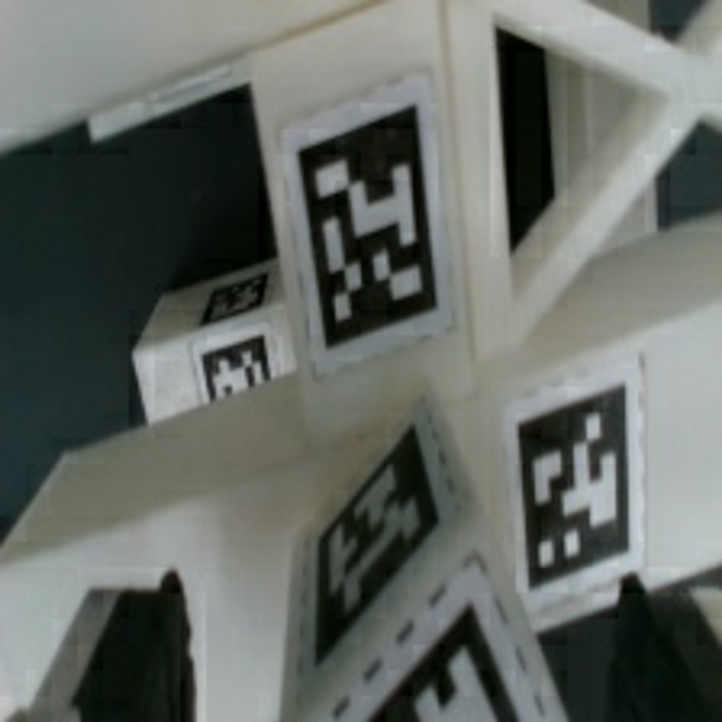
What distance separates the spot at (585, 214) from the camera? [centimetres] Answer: roughly 9.6 centimeters
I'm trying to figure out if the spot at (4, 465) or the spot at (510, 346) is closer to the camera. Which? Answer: the spot at (510, 346)
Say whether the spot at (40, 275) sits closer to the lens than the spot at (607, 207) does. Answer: no
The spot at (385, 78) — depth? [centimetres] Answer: roughly 8.1 centimeters
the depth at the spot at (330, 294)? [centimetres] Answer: roughly 8.7 centimeters
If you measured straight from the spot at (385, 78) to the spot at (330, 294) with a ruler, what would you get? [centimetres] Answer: roughly 2.2 centimeters
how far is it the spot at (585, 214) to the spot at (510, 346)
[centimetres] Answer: roughly 1.9 centimeters
